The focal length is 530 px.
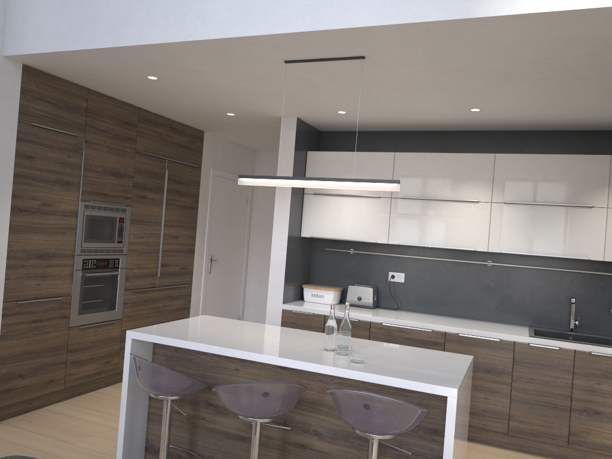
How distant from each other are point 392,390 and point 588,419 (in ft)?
6.42

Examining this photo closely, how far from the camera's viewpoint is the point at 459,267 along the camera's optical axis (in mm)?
4664

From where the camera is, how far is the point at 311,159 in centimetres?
489

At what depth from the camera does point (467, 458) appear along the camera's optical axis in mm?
3716

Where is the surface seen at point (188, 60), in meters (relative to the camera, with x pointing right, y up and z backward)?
(-0.73, 1.05, -3.29)

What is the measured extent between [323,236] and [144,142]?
184 centimetres

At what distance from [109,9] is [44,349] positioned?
2.48 m

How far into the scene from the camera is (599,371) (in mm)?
3701

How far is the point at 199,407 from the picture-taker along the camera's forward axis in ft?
10.0

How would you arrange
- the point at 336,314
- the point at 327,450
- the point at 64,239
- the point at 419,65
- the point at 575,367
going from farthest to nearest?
the point at 336,314 > the point at 64,239 > the point at 575,367 > the point at 419,65 > the point at 327,450

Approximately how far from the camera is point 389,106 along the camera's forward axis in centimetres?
405

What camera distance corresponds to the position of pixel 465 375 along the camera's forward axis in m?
2.67

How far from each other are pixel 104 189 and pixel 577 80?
11.7 ft

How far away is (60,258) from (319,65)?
2.46 meters

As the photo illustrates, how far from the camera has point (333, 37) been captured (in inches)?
107

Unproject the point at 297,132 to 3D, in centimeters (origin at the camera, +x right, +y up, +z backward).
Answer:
(-8, 86, -468)

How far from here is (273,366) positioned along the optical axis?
2.89 meters

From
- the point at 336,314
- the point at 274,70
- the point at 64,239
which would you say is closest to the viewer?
the point at 274,70

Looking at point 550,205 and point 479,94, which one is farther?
point 550,205

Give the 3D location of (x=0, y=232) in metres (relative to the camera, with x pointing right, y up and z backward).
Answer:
(-2.06, -0.02, -3.58)

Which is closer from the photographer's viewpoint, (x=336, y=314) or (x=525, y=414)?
(x=525, y=414)

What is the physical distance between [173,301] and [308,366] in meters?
3.13

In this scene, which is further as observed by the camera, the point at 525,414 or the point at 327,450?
the point at 525,414
